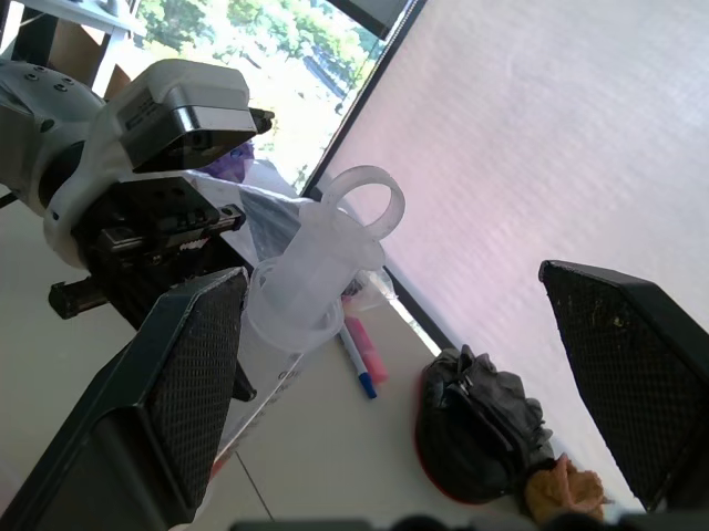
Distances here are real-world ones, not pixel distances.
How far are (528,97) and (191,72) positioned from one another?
75.7 cm

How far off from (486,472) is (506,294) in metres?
0.42

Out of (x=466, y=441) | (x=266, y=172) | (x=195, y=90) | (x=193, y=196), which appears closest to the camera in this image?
(x=195, y=90)

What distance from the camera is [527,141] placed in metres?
0.78

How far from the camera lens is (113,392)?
2.34 inches

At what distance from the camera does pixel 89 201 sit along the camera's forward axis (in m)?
0.19

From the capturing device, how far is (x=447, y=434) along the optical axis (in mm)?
503

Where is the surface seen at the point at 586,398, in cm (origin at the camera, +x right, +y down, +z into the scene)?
(4.7, 2.7, 8.5)

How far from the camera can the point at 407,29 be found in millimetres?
878

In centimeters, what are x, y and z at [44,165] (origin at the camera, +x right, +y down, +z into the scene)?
(-14.8, -4.8, 20.7)

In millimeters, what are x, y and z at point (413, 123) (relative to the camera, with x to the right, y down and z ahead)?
(133, -297, 915)

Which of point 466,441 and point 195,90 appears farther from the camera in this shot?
point 466,441

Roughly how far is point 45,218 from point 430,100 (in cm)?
82.1

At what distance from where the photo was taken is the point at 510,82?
2.592 feet

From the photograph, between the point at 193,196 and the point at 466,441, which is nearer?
the point at 193,196

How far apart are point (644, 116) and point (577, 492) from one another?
0.56 m

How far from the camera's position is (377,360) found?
0.58m

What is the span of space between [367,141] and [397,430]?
2.182 ft

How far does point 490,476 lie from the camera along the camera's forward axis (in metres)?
0.48

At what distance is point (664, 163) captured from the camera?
662 millimetres

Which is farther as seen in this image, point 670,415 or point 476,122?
point 476,122

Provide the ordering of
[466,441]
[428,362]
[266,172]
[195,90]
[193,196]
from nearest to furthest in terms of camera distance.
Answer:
[195,90] < [193,196] < [466,441] < [428,362] < [266,172]

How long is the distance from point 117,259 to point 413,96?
0.84 m
